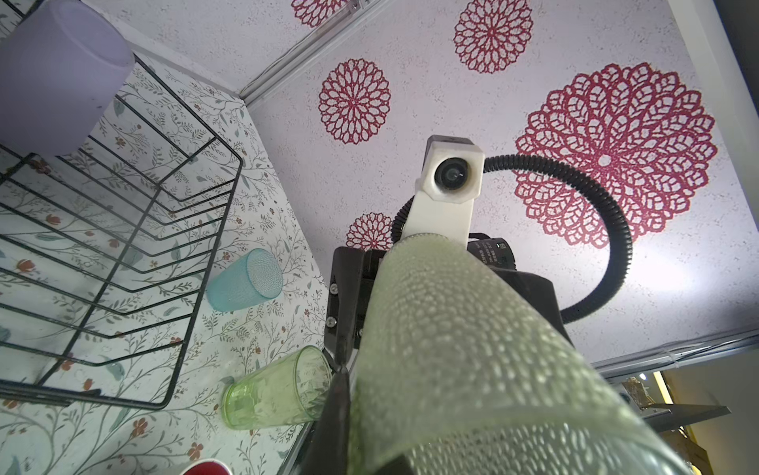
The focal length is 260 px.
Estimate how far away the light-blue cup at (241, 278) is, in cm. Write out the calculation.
Real span ≈ 6.5 cm
Edges: (235, 261), (252, 305)
Span in the image = sqrt((252 - 235)^2 + (305 - 261)^2) = 47 px
Distance = focal length * real span / span in the image = 260 * 6.5 / 47 = 36.0 cm
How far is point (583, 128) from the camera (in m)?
0.597
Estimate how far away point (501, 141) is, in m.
0.649
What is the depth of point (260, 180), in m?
0.677
